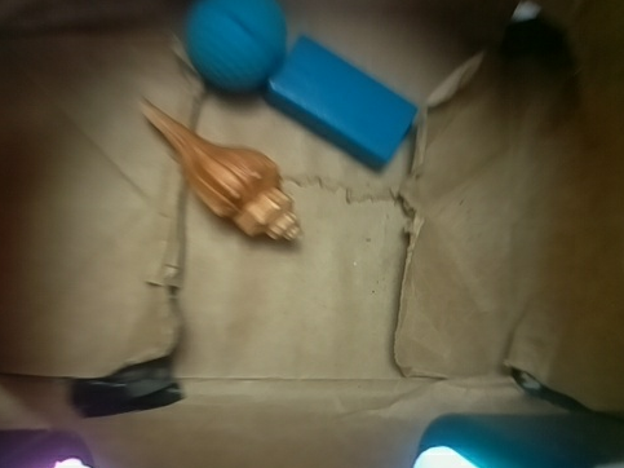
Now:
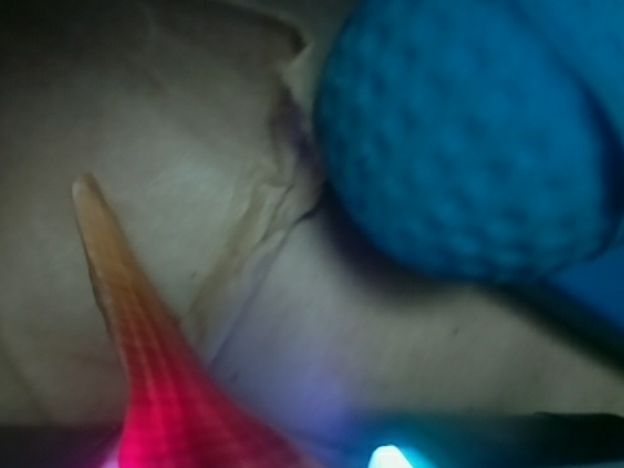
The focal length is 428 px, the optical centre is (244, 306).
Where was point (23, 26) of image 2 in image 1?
[96, 65]
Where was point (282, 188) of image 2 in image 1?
[193, 89]
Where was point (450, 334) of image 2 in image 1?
[273, 122]
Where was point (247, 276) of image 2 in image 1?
[191, 121]
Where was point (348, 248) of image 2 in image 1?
[223, 103]
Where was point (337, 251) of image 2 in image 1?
[220, 105]
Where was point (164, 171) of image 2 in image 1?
[154, 96]
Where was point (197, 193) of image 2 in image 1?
[166, 100]
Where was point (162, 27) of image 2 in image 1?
[139, 51]
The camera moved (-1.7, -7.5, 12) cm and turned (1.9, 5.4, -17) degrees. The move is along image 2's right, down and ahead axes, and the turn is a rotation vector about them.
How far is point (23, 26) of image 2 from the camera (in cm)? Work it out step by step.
Same point in image 1: (96, 65)
Lens distortion: too large to triangulate
Depth ≈ 5.7 cm
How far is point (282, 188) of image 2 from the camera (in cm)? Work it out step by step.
Same point in image 1: (193, 89)
Lens distortion: small
Corrected for the turn = (193, 89) rotated by (-1.9, -5.4, 17) degrees = (217, 93)
Disparity in y = 93 - 188 = -95 px
Pixels from centre = 93 - 306 = -213 px
Depth = (focal length × move down - pixels from centre × move ahead) / disparity = (428 × (-7.5) - (-213) × 12) / (-95) = (-3210 - (-2556)) / (-95) = -654 / (-95) = 6.9 cm
